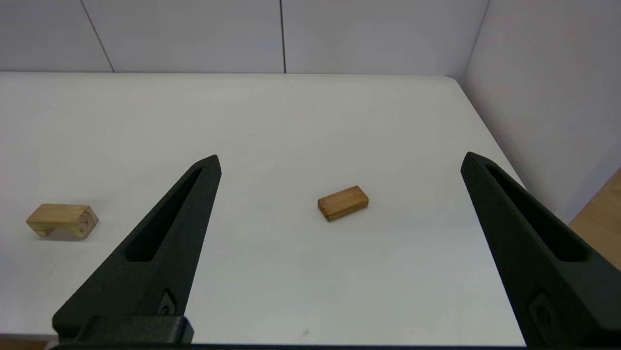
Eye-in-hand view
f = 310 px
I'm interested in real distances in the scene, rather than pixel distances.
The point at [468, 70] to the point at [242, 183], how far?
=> That's roughly 55.7 centimeters.
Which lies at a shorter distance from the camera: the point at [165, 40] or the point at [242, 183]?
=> The nearer one is the point at [242, 183].
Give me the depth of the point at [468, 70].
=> About 68.4 centimeters from the camera.
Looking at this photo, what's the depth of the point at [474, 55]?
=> 66.0 centimeters, roughly.
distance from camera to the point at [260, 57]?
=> Estimated at 69.2 centimeters.
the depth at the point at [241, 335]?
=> 29.4 centimeters.
